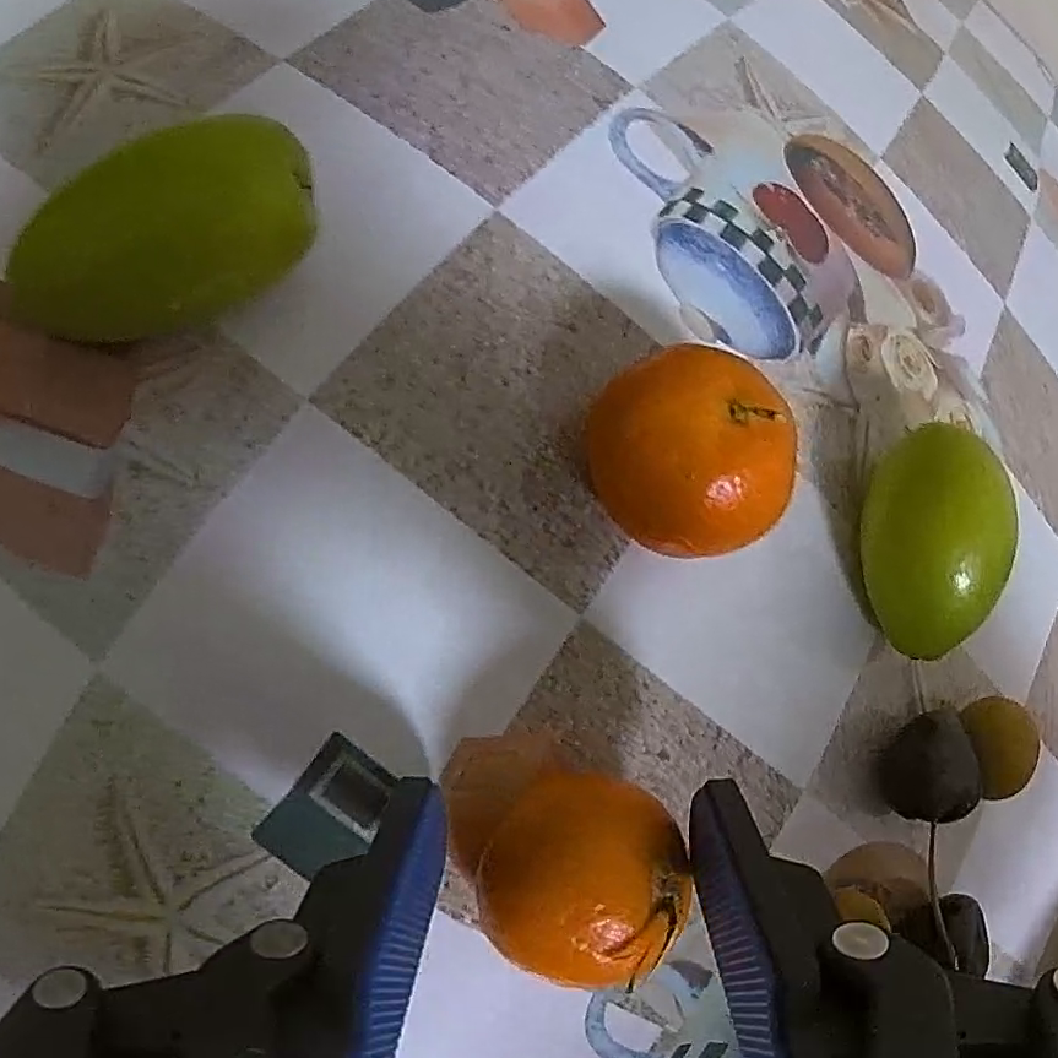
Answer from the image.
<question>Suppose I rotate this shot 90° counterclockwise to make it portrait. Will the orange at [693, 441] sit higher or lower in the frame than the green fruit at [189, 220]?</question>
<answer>higher</answer>
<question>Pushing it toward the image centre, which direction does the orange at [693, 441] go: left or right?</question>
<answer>left</answer>
